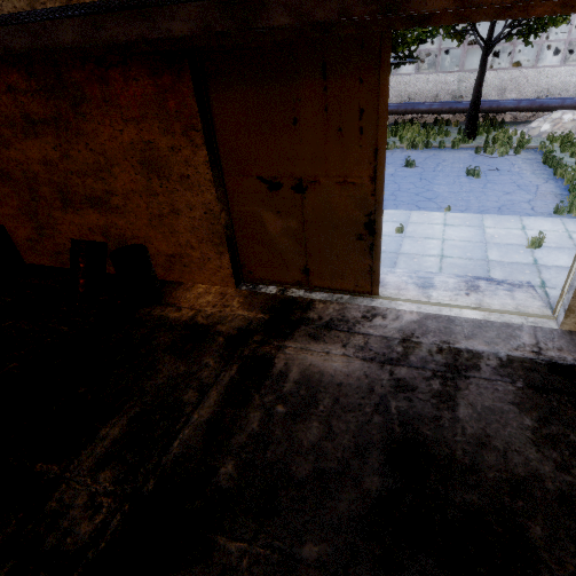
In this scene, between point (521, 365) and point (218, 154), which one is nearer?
point (521, 365)

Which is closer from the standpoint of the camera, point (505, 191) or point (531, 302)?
point (531, 302)

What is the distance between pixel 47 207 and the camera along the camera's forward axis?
26.5 feet

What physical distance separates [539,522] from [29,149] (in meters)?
9.56

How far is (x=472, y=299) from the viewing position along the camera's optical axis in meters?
6.34

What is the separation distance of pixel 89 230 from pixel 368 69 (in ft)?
20.2

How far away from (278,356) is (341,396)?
1224 mm

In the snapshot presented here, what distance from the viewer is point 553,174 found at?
42.2 feet

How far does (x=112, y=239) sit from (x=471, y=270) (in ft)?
24.9

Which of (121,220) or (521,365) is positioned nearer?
(521,365)

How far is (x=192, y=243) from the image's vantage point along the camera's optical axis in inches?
280

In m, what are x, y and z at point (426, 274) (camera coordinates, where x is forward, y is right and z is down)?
(7.78, 3.02, -0.28)

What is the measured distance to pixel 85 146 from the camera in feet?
22.6

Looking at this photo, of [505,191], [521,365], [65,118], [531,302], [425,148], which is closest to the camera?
[521,365]

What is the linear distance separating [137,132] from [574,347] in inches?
294

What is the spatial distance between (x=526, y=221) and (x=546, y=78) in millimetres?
17565

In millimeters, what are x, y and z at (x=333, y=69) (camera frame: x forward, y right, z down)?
(5065, 628, -2879)

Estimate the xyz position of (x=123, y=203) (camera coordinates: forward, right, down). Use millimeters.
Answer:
(7247, -3052, -1548)

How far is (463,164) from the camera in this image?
1518 centimetres

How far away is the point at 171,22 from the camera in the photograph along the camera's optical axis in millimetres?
2918

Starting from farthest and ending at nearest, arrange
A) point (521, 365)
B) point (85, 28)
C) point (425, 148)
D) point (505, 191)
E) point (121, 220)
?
point (425, 148) > point (505, 191) > point (121, 220) > point (521, 365) > point (85, 28)

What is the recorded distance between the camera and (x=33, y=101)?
6.80 meters

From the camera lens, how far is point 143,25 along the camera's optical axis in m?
3.01
